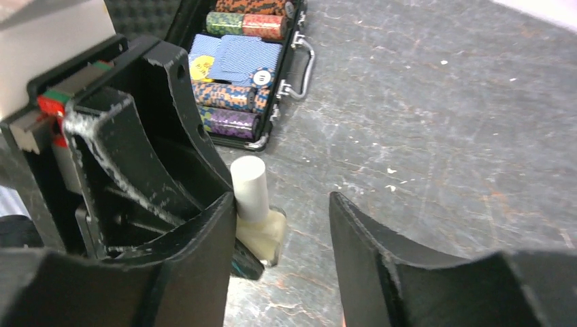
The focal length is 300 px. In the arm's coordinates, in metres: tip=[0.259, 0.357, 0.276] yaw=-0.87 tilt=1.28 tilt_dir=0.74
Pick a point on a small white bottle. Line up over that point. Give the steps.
Small white bottle: pixel (261, 221)
Spot straight below the gripper: (314, 251)
Offset right in the image ≈ -0.011 m
Offset up in the image ≈ -0.012 m (measured in the arm's xy plane; from this camera angle, the point appears above the landing spot)
Image right, in the arm's axes = (cos(yaw), sin(yaw)) = (cos(-0.87), sin(-0.87)) = (0.645, -0.764)
Image up, in the arm's axes = (-sin(yaw), cos(yaw)) = (0.764, 0.645)
Move = offset right × image right + offset up × image up = -0.011 × (0.645, -0.764) + (-0.012) × (0.764, 0.645) = (-0.016, 0.001) m
Target = tip + move = (0.259, 0.357) + (-0.016, 0.001) = (0.243, 0.358) m
Distance to move = √((-0.016)² + 0.001²) = 0.016 m
Lined up before moving (within 0.02 m)? 0.016 < 0.02, so yes
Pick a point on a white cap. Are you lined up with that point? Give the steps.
White cap: pixel (247, 167)
Spot straight below the gripper: (314, 251)
Offset right in the image ≈ -0.012 m
Offset up in the image ≈ 0.007 m
Image right, in the arm's axes = (cos(yaw), sin(yaw)) = (cos(-0.87), sin(-0.87)) = (0.645, -0.764)
Image up, in the arm's axes = (-sin(yaw), cos(yaw)) = (0.764, 0.645)
Move = offset right × image right + offset up × image up = -0.012 × (0.645, -0.764) + 0.007 × (0.764, 0.645) = (-0.002, 0.014) m
Target = tip + move = (0.259, 0.357) + (-0.002, 0.014) = (0.257, 0.371) m
Distance to move = √((-0.002)² + 0.014²) = 0.014 m
Lined up (within 0.02 m)? 0.014 < 0.02, so yes
